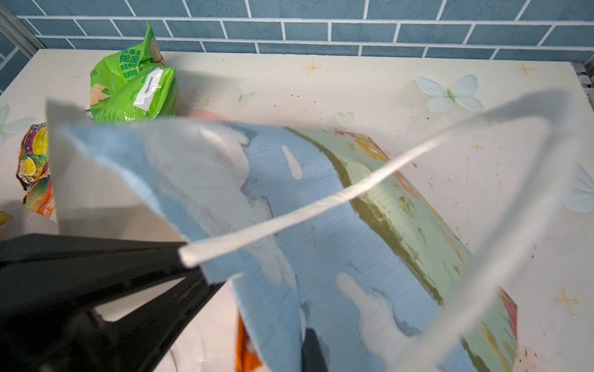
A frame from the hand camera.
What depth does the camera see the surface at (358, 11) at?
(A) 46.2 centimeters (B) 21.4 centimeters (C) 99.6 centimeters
A

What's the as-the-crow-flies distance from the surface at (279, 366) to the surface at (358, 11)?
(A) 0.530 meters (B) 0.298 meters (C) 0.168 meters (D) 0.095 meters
A

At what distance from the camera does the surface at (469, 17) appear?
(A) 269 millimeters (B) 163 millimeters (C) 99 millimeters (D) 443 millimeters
D

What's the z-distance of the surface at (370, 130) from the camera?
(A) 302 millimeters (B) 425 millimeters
B

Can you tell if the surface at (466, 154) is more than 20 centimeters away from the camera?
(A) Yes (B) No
A

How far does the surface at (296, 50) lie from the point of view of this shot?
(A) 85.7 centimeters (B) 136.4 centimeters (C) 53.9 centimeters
C

